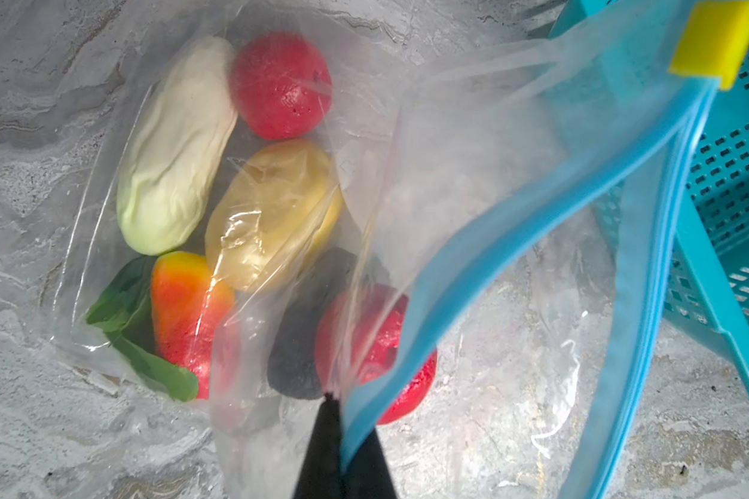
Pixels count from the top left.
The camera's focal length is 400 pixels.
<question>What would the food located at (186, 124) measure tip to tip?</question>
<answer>~12.4 cm.</answer>
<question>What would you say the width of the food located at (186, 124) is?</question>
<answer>~4.9 cm.</answer>
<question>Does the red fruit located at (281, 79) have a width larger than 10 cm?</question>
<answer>No.</answer>
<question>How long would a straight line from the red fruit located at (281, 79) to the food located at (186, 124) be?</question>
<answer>~5.8 cm.</answer>
